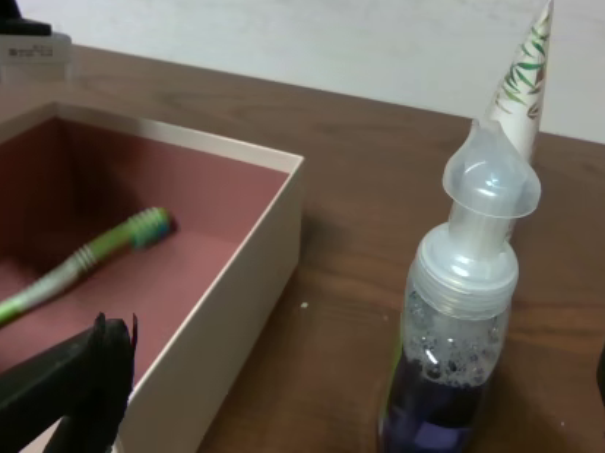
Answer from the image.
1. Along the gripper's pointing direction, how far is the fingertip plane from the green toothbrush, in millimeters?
about 232 millimeters
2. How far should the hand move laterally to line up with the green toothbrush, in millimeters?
163 millimeters to the left
